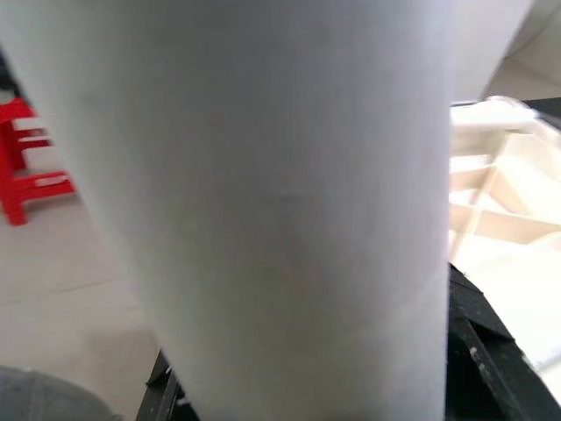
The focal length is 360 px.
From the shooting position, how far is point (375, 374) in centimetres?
6.1

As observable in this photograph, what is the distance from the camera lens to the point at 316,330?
0.06 m

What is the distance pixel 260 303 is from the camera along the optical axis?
53 mm

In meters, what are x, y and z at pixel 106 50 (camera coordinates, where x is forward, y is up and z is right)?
(0.044, 0.019, -0.022)

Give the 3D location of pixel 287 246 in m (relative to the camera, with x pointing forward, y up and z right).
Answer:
(0.050, -0.006, 0.001)

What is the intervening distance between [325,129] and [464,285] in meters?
0.05

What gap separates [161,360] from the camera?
0.231 ft

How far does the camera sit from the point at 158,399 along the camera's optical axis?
6.6 cm

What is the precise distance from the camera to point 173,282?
0.06 meters

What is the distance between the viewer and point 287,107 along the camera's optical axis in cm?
4.5

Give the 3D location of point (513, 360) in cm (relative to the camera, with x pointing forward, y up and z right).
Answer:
(6.0, -2.7, 3.9)

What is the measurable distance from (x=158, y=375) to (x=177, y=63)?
0.06m

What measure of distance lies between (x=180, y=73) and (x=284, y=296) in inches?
1.31

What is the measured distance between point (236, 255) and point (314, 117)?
0.02 m

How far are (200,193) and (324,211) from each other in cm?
1.7

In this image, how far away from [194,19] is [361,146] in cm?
2.6

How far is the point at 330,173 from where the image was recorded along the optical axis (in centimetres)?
4.8

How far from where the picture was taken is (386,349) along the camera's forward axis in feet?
0.20
